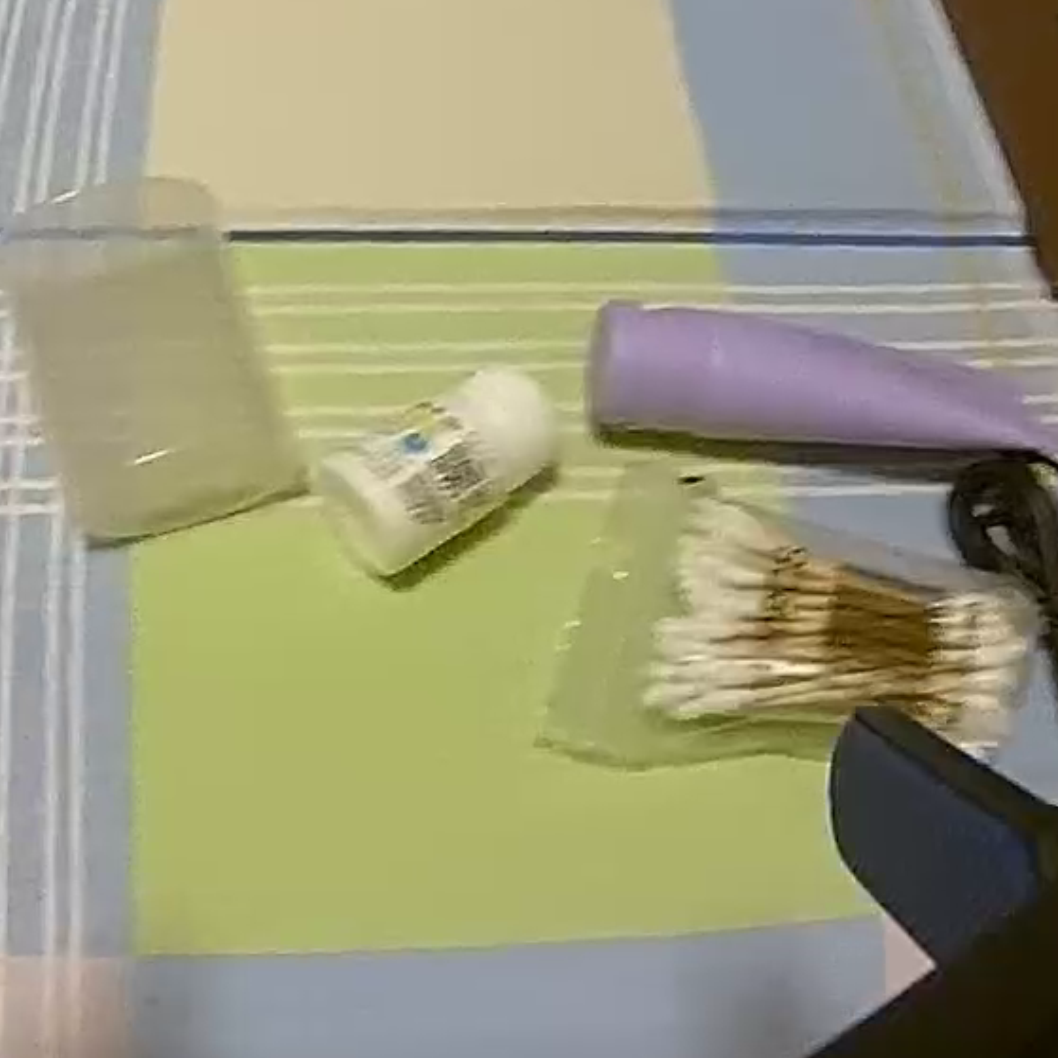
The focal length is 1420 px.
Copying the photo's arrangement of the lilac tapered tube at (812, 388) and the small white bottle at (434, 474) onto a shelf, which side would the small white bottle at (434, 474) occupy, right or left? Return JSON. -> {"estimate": "left"}
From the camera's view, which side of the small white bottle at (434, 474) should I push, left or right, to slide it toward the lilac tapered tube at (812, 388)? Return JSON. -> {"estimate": "left"}
